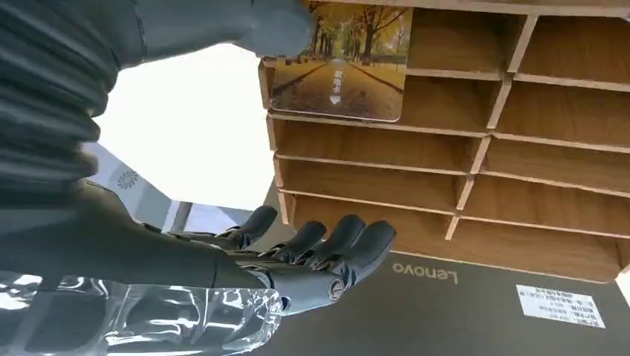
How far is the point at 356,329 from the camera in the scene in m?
0.268

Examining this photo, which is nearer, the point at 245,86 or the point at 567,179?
the point at 567,179

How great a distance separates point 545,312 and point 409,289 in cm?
11.8

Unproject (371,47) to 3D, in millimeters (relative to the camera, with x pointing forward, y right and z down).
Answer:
(130, 23, -54)

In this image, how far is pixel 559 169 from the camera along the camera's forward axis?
6.09 inches

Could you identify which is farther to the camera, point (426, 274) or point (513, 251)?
point (426, 274)

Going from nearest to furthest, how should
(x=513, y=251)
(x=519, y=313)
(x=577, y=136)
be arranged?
(x=577, y=136) → (x=513, y=251) → (x=519, y=313)

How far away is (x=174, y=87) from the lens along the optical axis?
1.059 feet

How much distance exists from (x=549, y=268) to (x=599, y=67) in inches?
4.68

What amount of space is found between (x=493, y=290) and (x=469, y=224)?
0.138m

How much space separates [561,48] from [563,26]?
0.043 feet

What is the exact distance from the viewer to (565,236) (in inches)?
7.63

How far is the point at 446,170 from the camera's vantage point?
16.2 centimetres

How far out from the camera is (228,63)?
0.281m

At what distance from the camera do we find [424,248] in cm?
19.5

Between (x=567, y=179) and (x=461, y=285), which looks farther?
(x=461, y=285)

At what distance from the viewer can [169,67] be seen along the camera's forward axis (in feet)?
0.973

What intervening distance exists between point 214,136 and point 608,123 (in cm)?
36.3

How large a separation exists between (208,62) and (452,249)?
0.810ft

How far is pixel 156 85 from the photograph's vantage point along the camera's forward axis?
324 mm

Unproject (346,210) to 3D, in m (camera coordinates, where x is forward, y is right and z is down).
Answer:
(0.212, 0.020, 0.020)

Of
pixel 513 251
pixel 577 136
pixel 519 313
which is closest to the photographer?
pixel 577 136

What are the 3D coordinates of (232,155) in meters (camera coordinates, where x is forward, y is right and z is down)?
(0.434, -0.113, -0.034)
